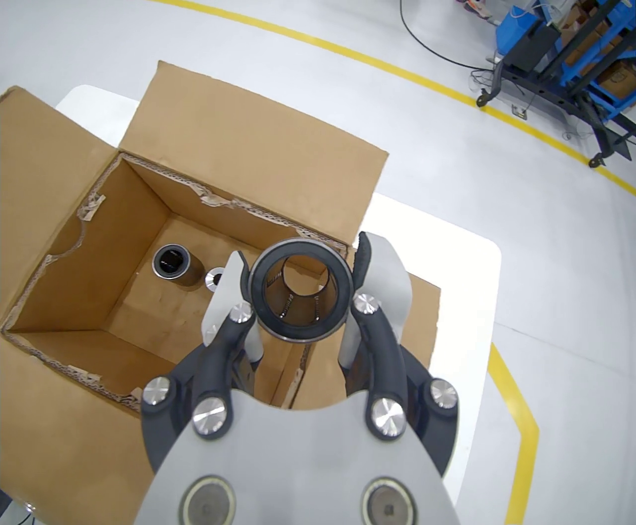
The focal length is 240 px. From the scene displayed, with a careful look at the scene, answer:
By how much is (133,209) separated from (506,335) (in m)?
1.45

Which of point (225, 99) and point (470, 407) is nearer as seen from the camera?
point (225, 99)

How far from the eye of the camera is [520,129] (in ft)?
5.11

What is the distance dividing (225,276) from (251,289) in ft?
0.04

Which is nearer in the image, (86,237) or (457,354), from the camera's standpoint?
(86,237)

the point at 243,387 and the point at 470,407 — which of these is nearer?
the point at 243,387

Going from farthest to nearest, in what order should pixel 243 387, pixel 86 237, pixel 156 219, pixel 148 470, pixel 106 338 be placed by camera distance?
pixel 156 219, pixel 106 338, pixel 86 237, pixel 148 470, pixel 243 387

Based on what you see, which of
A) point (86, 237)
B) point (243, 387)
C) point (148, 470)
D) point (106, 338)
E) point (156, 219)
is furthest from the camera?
point (156, 219)

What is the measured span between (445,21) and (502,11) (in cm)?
52.3

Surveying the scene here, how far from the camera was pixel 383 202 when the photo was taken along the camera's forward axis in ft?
1.57

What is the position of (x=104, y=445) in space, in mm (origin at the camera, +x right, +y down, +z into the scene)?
(-181, 171, 185)

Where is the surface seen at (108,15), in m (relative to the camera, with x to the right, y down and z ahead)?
(-1.410, -1.637, 1.429)

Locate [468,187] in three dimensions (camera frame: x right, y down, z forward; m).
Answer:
(0.920, -0.371, 1.333)

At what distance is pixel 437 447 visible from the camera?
6.0 cm

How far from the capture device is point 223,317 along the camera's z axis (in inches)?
3.63

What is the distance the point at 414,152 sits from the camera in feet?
4.46

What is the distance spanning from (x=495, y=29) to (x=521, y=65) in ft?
2.73

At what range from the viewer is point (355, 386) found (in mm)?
79

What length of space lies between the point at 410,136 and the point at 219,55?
1284 mm

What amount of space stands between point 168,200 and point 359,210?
0.29 meters

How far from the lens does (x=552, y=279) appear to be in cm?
119.0

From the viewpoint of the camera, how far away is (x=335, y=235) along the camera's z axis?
268 millimetres

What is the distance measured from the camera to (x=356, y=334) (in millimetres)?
84
